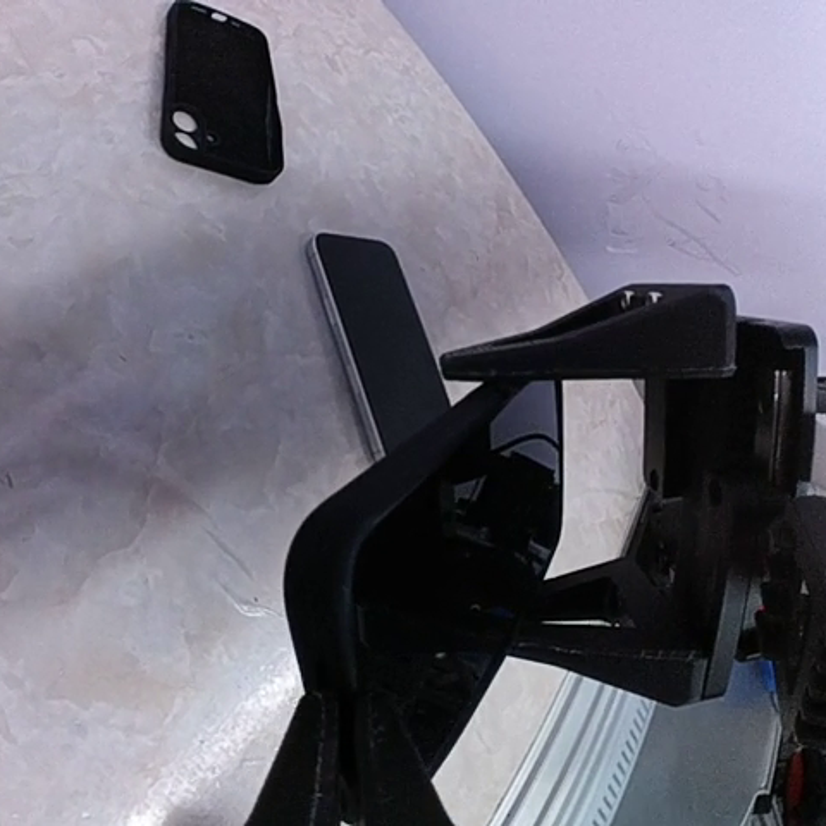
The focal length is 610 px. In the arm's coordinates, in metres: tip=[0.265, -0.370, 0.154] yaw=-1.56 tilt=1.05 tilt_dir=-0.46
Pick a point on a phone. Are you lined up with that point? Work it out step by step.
Phone: at (398, 391)
Spot straight below the gripper: (101, 685)
Error right in the picture ≈ 0.148 m
Error up in the picture ≈ 0.159 m
Picture right, in the arm's axes = (cos(yaw), sin(yaw)) = (cos(-1.56), sin(-1.56)) = (0.011, -1.000)
Picture up, in the arm's axes = (-sin(yaw), cos(yaw)) = (1.000, 0.011)
Move = error right × picture right + error up × picture up = 0.148 × (0.011, -1.000) + 0.159 × (1.000, 0.011) = (0.161, -0.146) m
New position = tip + move = (0.265, -0.370) + (0.161, -0.146) = (0.426, -0.516) m
Length of the move = √(0.161² + (-0.146)²) = 0.217 m
Lined up (within 0.02 m)? 0.217 ≥ 0.02, so no
